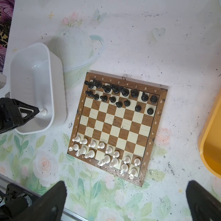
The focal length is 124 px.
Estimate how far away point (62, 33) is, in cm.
42.0
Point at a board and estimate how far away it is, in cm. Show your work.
Pixel: (119, 122)
Edges: (75, 115), (155, 136)
Size in pixels = √((155 - 75)² + (136 - 115)²) = 83 px
Actual size ≈ 23.8 cm
Distance = focal length · actual size / size in pixels = 124 · 23.8 / 83 = 35.6 cm
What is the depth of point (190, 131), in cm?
30.1
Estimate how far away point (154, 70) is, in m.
0.330
